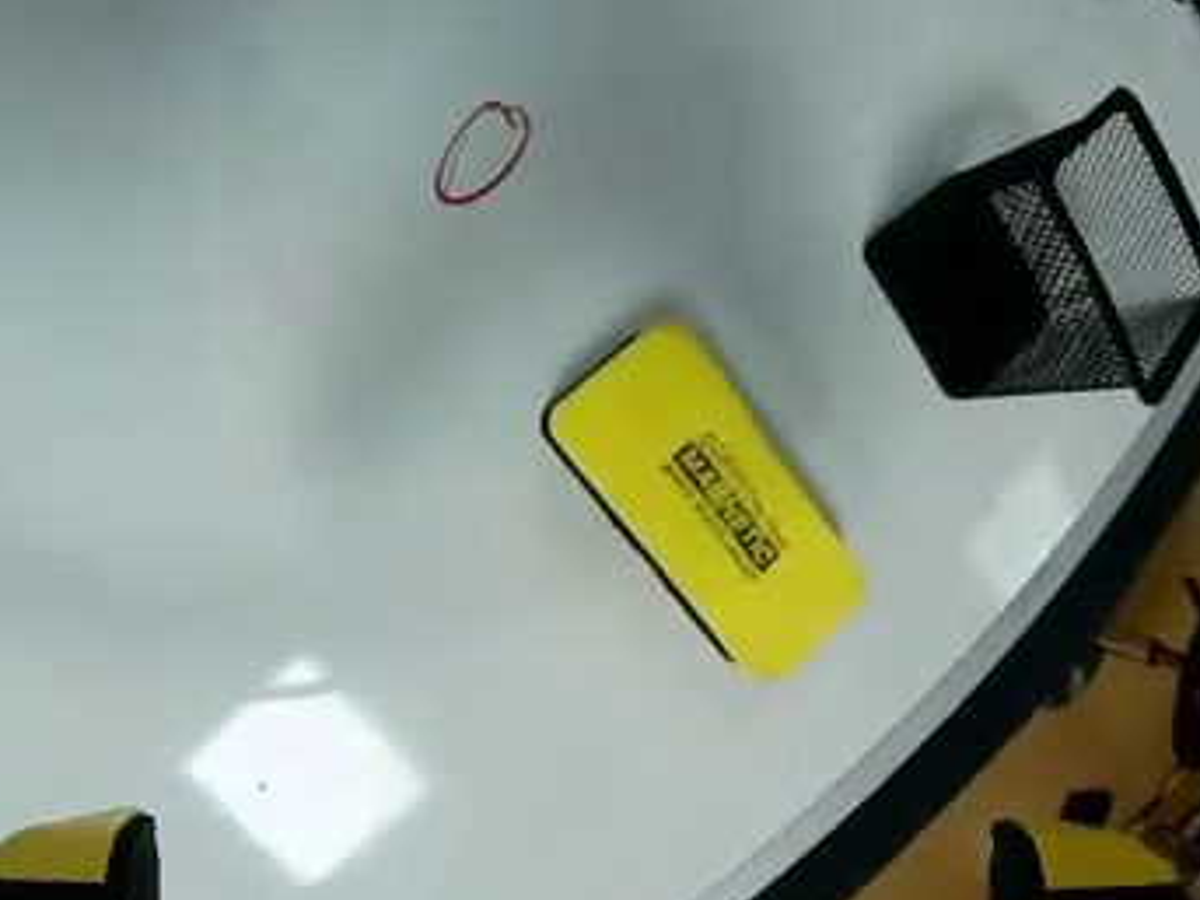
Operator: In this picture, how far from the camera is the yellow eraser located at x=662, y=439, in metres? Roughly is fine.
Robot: Roughly 0.21 meters
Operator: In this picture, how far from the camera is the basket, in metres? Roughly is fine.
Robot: Roughly 0.25 meters
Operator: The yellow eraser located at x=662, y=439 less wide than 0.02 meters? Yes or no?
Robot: No
